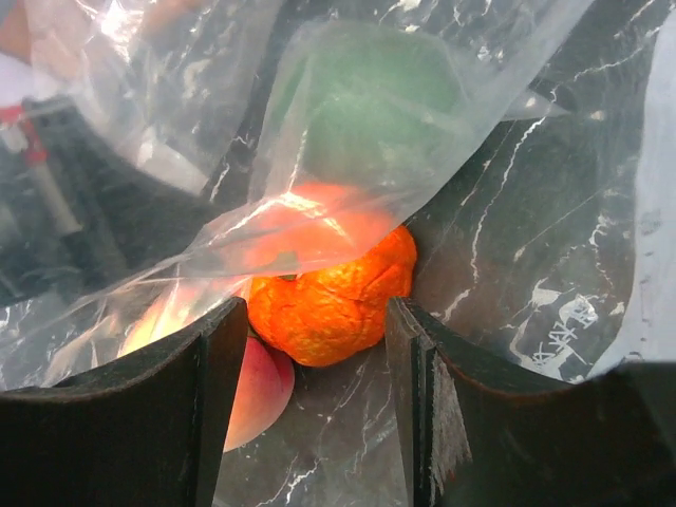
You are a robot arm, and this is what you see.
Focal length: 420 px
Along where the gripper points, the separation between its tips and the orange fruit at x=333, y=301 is 1.1 centimeters.
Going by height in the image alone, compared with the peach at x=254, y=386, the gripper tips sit higher.
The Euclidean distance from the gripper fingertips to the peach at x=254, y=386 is 5.4 centimeters.
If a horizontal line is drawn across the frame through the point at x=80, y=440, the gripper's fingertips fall above it.
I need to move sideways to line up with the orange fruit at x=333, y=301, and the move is 0.6 centimeters right.
